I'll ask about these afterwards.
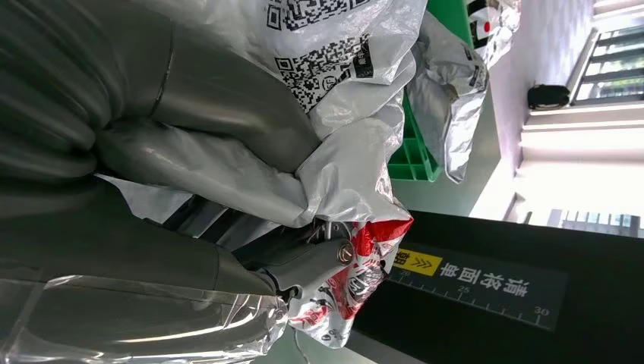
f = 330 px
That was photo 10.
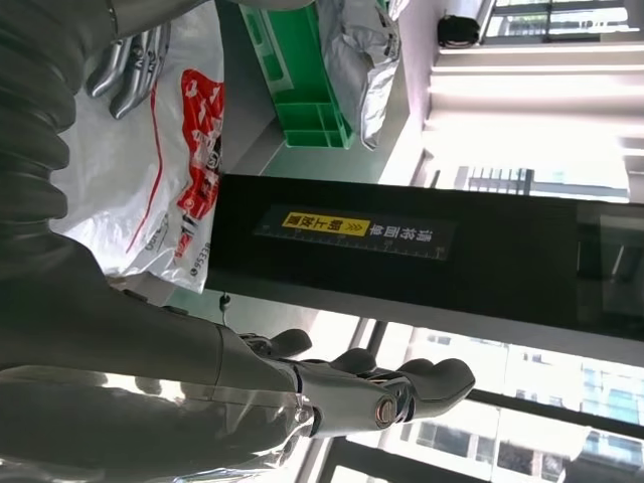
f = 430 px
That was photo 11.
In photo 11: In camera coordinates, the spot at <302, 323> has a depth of eighty-four centimetres.
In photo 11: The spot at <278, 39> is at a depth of fifty-eight centimetres.
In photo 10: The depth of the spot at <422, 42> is forty-one centimetres.
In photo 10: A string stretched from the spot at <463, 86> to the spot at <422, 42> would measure eight centimetres.
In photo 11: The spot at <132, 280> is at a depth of forty-three centimetres.
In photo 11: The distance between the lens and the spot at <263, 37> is fifty-nine centimetres.
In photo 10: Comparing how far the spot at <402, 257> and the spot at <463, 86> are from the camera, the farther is the spot at <463, 86>.
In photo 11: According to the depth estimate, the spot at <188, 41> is thirty-seven centimetres from the camera.
